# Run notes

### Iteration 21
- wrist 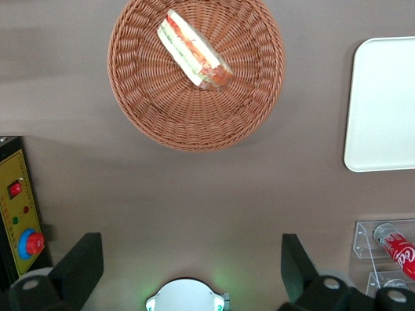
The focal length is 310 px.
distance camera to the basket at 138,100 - 54.5 cm
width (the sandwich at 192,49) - 5.2 cm
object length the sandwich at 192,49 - 13.9 cm

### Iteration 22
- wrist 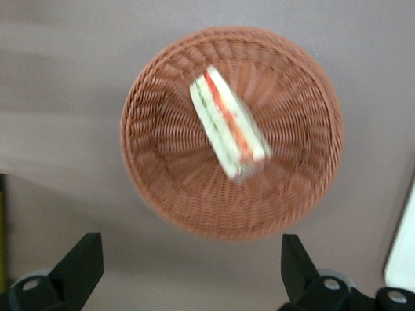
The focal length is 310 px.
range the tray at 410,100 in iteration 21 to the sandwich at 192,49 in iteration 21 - 44.3 cm
